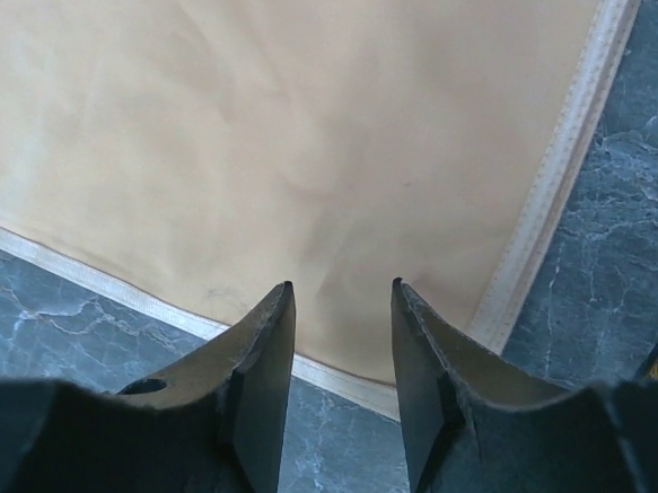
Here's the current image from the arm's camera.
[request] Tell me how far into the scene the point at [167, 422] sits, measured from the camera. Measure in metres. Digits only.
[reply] 0.046
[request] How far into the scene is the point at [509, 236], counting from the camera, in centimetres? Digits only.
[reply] 15.0
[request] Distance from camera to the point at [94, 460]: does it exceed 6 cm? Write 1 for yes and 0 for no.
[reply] 0
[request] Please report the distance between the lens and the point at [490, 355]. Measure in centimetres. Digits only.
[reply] 9.1
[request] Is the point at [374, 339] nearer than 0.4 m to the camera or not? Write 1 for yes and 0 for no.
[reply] 1
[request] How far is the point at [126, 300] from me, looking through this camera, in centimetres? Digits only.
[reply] 19.4
